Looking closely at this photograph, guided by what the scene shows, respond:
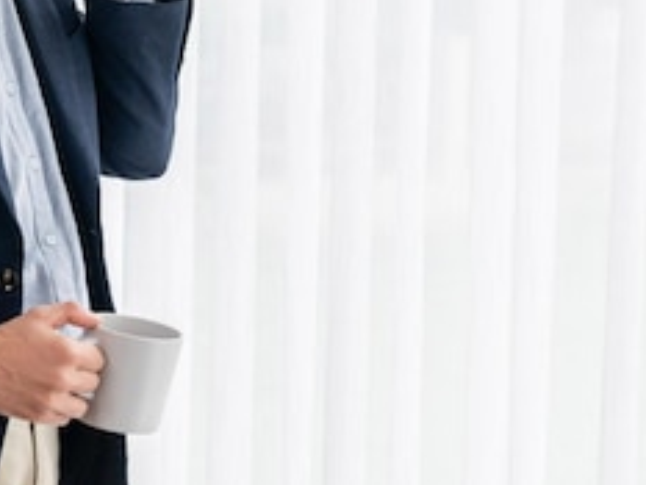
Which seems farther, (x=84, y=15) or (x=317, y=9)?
(x=317, y=9)

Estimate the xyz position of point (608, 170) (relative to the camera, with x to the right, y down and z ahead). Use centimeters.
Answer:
(30, -8, 191)

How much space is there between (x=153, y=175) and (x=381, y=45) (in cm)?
42

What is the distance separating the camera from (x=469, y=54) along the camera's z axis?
206 centimetres

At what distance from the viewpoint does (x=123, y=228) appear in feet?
8.91

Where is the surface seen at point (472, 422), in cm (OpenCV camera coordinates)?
(17, 20, 207)

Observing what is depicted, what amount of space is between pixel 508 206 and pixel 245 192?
51 cm

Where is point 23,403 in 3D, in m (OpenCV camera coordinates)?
(-0.24, 0.13, 1.45)

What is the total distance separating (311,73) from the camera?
91.0 inches

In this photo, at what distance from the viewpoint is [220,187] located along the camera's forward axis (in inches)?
96.8

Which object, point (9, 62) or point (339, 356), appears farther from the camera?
point (339, 356)

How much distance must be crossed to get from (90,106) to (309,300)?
0.64 metres

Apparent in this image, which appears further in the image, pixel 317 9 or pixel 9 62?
pixel 317 9

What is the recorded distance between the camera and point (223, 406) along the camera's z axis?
2499 millimetres

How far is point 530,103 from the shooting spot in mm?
1968

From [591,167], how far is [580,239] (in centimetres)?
8

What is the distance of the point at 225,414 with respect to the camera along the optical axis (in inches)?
98.3

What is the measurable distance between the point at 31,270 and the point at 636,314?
612mm

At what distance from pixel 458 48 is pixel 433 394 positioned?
41 cm

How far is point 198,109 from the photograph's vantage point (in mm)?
2490

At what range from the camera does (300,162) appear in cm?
232
